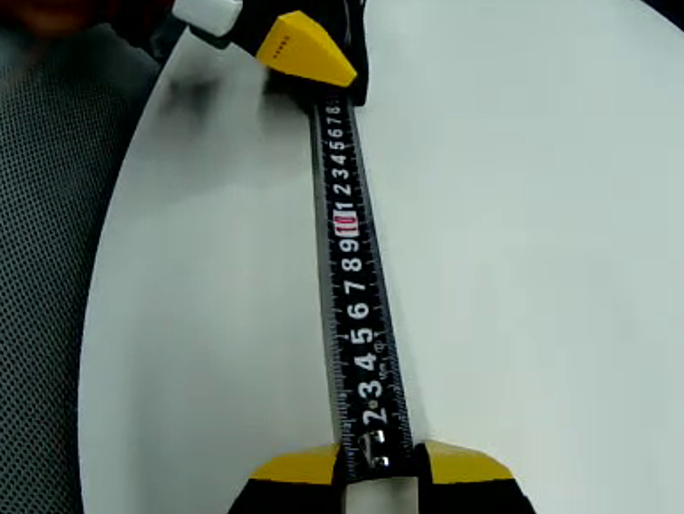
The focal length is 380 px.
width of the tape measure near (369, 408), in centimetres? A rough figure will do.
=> I'd put it at 2 centimetres.
